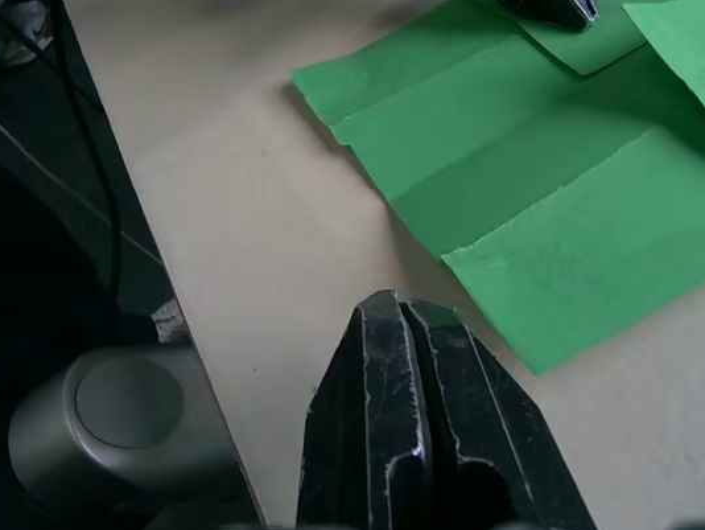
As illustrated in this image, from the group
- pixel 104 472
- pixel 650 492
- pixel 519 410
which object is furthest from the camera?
pixel 104 472

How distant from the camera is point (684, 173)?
132 mm

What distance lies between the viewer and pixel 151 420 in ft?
1.028

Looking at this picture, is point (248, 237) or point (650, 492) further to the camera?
point (248, 237)

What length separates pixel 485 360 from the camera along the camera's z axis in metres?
0.072

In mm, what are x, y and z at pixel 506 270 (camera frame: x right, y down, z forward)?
(37, 1, 124)

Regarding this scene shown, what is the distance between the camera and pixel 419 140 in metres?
0.162

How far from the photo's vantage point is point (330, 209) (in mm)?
156

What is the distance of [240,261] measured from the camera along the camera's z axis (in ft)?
0.499

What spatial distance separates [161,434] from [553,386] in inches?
10.25

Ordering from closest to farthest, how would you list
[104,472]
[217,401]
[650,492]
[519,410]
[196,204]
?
[519,410]
[650,492]
[217,401]
[196,204]
[104,472]

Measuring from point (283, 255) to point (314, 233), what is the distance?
0.037ft

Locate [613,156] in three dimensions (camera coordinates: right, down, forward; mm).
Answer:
(71, -30, 137)

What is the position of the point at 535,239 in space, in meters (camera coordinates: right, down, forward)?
(0.046, -0.006, 0.127)

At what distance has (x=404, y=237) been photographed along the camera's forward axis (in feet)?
0.475

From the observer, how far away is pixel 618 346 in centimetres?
12.2

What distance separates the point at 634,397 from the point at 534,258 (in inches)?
1.53

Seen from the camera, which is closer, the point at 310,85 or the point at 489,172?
the point at 489,172

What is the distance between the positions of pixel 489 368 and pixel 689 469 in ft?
0.233

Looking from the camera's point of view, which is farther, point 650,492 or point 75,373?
point 75,373

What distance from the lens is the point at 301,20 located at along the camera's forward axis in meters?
0.203

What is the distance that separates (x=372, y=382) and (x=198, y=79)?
0.553 feet
